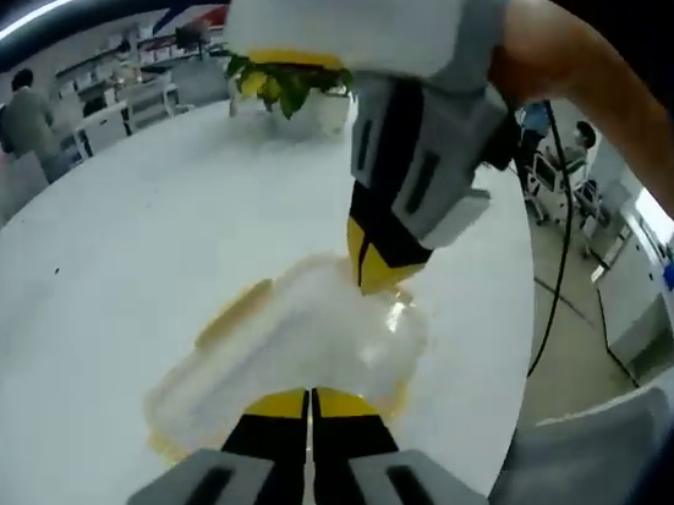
which of the potted plant at [286, 82] and the white table at [108, 259] does the camera see from farther away
Return JSON. -> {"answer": "potted plant"}
Looking at this photo, what's the depth of the point at [478, 291]? I need it in millimetres. Roughly is fine. Return JSON. -> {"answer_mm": 286}
What's the camera's distance to the point at [171, 181]? I need it in millimetres. Roughly is fine. Return JSON. -> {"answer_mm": 395}
How far is the white table at [108, 259] from the point at [478, 291]? I need it in millimetres. Roughly is fine. Return JSON. -> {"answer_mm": 490}
Who is nearer to the camera, the point at [482, 422] or the point at [431, 298]? Return JSON. -> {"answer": "point at [482, 422]"}
depth from camera for the point at [169, 144]
I need it in millimetres. Roughly is fine. Return JSON. -> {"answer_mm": 538}
Which is the more faraway one, the point at [410, 198] or the point at [431, 455]? Return JSON. -> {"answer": "point at [431, 455]"}
